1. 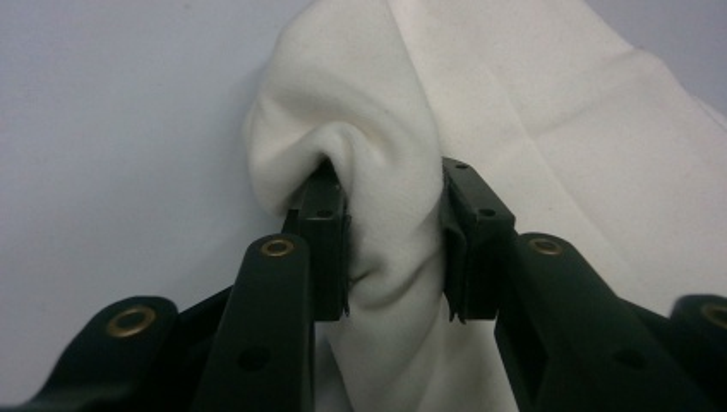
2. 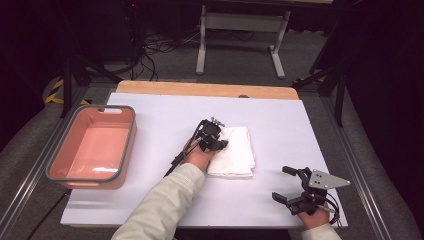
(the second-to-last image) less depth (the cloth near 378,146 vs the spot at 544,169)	cloth near 378,146
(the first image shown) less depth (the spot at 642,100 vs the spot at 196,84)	spot at 196,84
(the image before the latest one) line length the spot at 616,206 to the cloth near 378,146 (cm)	10.6
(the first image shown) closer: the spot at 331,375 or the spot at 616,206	spot at 331,375
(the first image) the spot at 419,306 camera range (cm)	7.9
